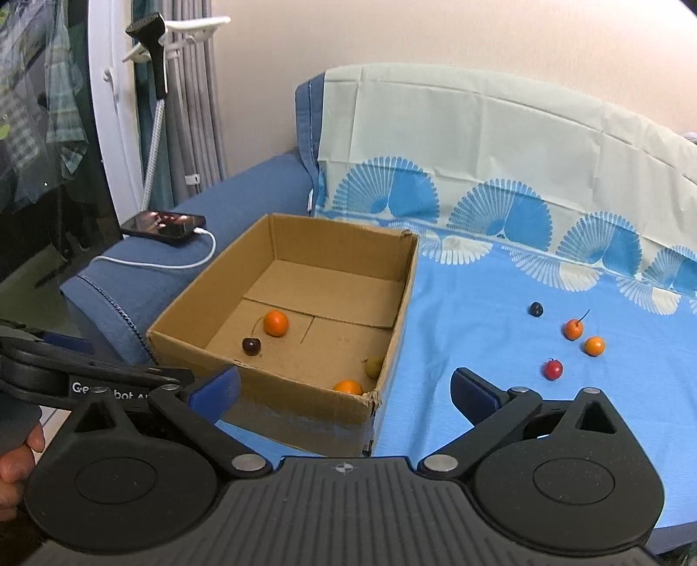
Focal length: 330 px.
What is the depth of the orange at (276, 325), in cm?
49.5
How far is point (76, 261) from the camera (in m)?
1.304
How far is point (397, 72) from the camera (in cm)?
65.0
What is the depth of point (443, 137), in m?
0.677
